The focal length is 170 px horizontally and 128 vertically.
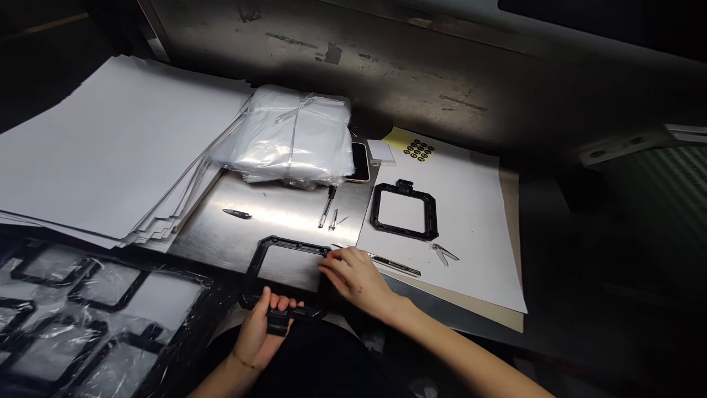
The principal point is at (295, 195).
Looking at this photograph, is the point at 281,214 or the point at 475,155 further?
the point at 475,155

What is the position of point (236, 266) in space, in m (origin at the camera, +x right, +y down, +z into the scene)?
(-0.099, 0.159, 0.295)

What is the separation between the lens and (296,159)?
321 mm

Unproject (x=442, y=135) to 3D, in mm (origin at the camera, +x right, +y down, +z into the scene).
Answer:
(403, -217, 479)

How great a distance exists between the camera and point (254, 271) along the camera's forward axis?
11.23 inches

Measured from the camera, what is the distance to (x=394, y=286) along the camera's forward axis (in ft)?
1.022

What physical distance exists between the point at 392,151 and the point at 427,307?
1.442 ft

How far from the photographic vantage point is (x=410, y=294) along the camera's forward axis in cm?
30.8

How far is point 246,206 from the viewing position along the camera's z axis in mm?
347

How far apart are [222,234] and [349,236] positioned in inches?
9.41

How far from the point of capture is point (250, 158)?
1.069ft

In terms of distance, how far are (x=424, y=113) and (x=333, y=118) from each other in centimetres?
25.7

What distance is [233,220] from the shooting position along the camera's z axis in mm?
330

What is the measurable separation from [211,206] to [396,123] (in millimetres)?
551

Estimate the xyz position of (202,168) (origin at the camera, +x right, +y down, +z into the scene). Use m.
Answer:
(-0.181, -0.070, 0.340)

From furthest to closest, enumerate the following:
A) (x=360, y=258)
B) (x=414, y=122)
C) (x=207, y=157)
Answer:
1. (x=414, y=122)
2. (x=207, y=157)
3. (x=360, y=258)

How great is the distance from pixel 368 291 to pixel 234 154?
0.349 metres

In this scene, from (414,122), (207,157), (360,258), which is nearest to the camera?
(360,258)

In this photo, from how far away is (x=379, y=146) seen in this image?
0.462 metres

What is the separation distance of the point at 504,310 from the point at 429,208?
0.257 metres

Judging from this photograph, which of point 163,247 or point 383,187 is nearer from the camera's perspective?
point 163,247

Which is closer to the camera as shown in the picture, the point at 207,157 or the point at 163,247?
the point at 163,247

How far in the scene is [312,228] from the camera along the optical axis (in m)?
0.338
